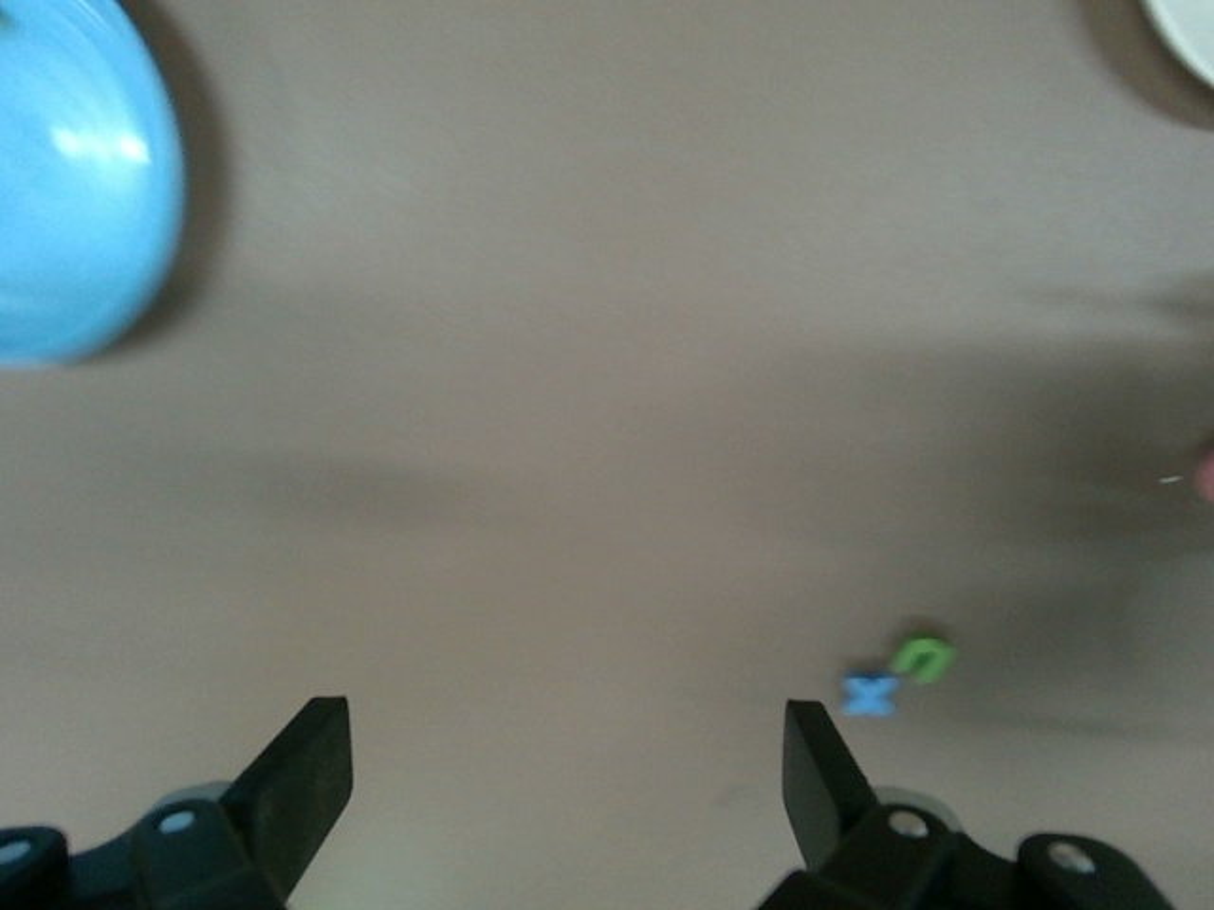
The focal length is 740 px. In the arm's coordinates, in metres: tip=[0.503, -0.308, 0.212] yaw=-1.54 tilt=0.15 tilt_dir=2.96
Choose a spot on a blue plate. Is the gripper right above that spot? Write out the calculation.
Blue plate: at (90, 141)
Spot straight below the gripper: (606, 483)
Offset right in the picture ~ -0.238 m
Offset up in the picture ~ 0.169 m
Picture right, in the arm's axes = (cos(yaw), sin(yaw)) = (cos(-1.54), sin(-1.54)) = (0.031, -1.000)
Picture up, in the arm's axes = (-sin(yaw), cos(yaw)) = (1.000, 0.031)
Move = offset right * picture right + offset up * picture up = -0.238 * (0.031, -1.000) + 0.169 * (1.000, 0.031) = (0.162, 0.243) m
Goal = tip + move = (0.503, -0.308) + (0.162, 0.243) = (0.665, -0.065) m
Distance to move = sqrt(0.162**2 + 0.243**2) = 0.292 m
Lined up (within 0.02 m)? 0.292 >= 0.02, so no
